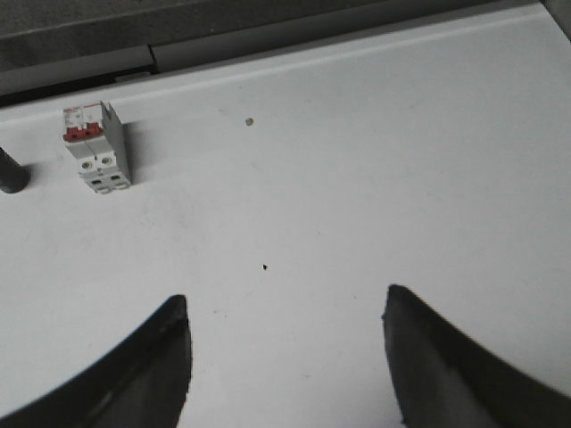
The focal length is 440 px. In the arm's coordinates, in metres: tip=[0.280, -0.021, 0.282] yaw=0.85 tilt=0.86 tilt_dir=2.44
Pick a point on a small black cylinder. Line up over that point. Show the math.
Small black cylinder: pixel (14, 177)
Where the gripper would land: (303, 405)
Error right in the picture ≈ -0.267 m
Error up in the picture ≈ 0.199 m
Picture right, in the arm's axes = (cos(yaw), sin(yaw)) = (cos(0.85), sin(0.85)) = (0.660, 0.751)
Picture up, in the arm's axes = (-sin(yaw), cos(yaw)) = (-0.751, 0.660)
Move = error right * picture right + error up * picture up = -0.267 * (0.660, 0.751) + 0.199 * (-0.751, 0.660) = (-0.326, -0.069) m
Target = tip + move = (0.280, -0.021) + (-0.326, -0.069) = (-0.046, -0.090) m
Distance to move = sqrt((-0.326)^2 + (-0.069)^2) = 0.333 m
Lined up before moving (within 0.02 m)? 0.333 >= 0.02, so no
